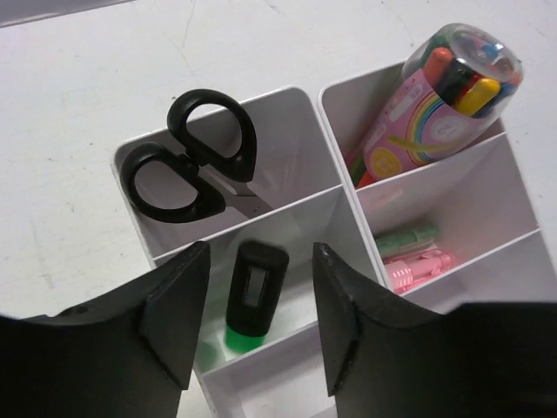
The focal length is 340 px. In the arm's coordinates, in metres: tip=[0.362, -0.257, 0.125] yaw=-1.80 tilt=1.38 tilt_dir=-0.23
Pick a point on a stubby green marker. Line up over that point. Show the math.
Stubby green marker: at (253, 296)
Spot straight below the gripper: (259, 263)
Error right in the picture: about -0.002 m
Error up in the picture: about -0.013 m
Picture right, in the arm's axes = (cos(yaw), sin(yaw)) = (cos(-1.80), sin(-1.80)) = (-0.227, -0.974)
Picture up, in the arm's axes = (-sin(yaw), cos(yaw)) = (0.974, -0.227)
Move = error right * picture right + error up * picture up = -0.002 * (-0.227, -0.974) + (-0.013) * (0.974, -0.227) = (-0.012, 0.005) m
New position = tip + move = (0.362, -0.257) + (-0.012, 0.005) = (0.350, -0.252) m
Distance to move = sqrt((-0.012)^2 + 0.005^2) = 0.013 m
Already lined up (within 0.02 m)? 0.013 < 0.02, so yes
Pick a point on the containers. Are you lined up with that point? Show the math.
Containers: at (287, 148)
Spot straight below the gripper: (259, 263)
Error right in the picture: about 0.013 m
Error up in the picture: about 0.066 m
Picture right, in the arm's axes = (cos(yaw), sin(yaw)) = (cos(-1.80), sin(-1.80)) = (-0.227, -0.974)
Picture up, in the arm's axes = (-sin(yaw), cos(yaw)) = (0.974, -0.227)
Move = error right * picture right + error up * picture up = 0.013 * (-0.227, -0.974) + 0.066 * (0.974, -0.227) = (0.061, -0.028) m
New position = tip + move = (0.362, -0.257) + (0.061, -0.028) = (0.423, -0.285) m
Distance to move = sqrt(0.061^2 + (-0.028)^2) = 0.067 m
Lined up (within 0.02 m)? 0.067 >= 0.02, so no
